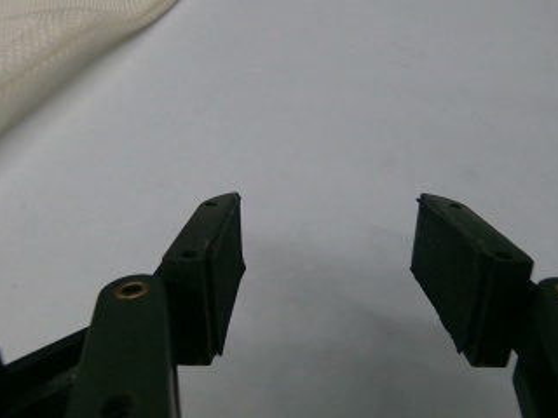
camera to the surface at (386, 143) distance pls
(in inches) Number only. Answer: 6.7
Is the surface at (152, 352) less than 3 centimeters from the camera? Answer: no
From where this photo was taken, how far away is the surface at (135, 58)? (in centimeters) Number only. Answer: 24.1
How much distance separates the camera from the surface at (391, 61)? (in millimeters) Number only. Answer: 212
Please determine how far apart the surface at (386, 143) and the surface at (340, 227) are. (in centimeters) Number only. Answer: 5.1
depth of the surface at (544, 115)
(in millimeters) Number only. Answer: 171
